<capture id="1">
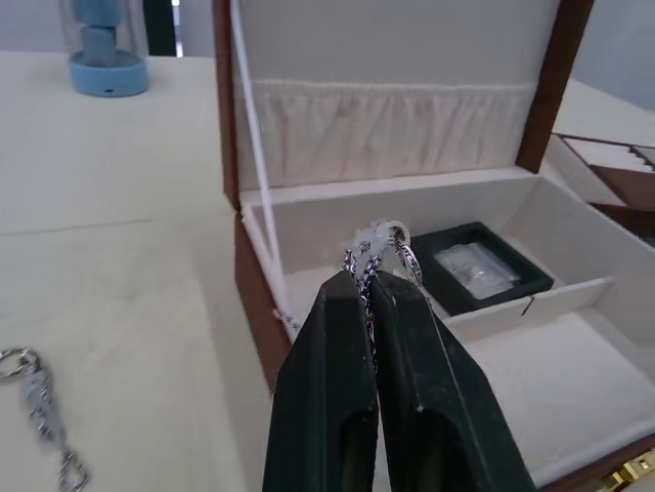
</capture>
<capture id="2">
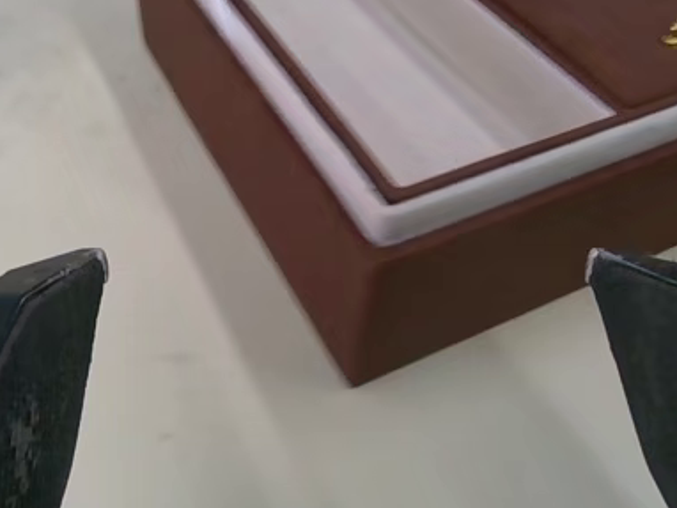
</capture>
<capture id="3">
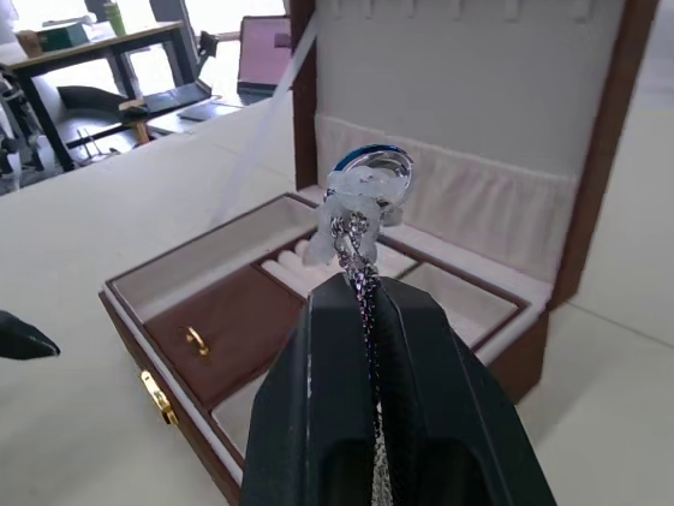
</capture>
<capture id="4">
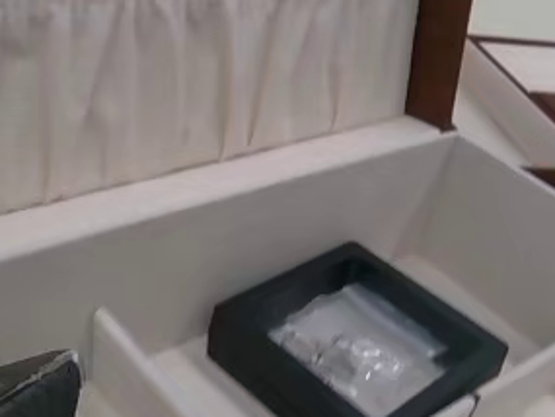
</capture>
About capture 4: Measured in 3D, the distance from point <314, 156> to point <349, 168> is 1.6 centimetres.
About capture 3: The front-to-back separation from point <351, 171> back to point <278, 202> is 25.8 centimetres.
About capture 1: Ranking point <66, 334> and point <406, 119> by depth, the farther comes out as point <406, 119>.
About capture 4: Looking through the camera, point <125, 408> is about 20.1 centimetres away.
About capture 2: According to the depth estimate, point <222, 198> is 21.6 centimetres from the camera.
